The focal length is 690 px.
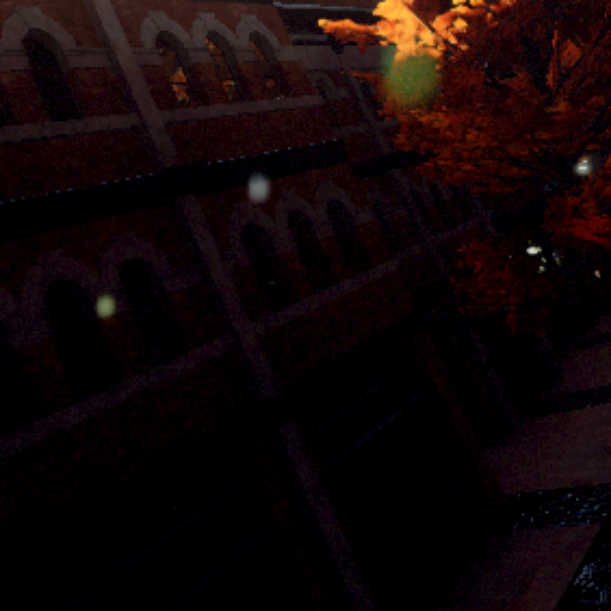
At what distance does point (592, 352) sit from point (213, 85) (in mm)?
13706

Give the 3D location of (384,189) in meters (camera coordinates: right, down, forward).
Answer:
(1.52, -2.50, 14.99)

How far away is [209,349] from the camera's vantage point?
298 inches

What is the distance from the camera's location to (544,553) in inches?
396

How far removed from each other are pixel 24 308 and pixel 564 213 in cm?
1506

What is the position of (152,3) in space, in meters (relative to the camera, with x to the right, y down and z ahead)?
(-2.05, -4.05, 8.75)

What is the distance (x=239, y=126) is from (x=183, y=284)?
280cm

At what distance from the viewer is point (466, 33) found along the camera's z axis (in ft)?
33.0

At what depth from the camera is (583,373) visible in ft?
58.1

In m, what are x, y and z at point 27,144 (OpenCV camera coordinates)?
(-2.86, -1.67, 6.61)

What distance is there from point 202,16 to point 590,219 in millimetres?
5725

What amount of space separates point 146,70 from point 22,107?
2.03 meters

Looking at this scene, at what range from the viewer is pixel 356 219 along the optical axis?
35.0 ft

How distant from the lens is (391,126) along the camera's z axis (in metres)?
16.0

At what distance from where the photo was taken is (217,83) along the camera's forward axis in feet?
30.4

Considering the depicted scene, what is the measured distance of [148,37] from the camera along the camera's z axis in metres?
8.45

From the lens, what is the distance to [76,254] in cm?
670
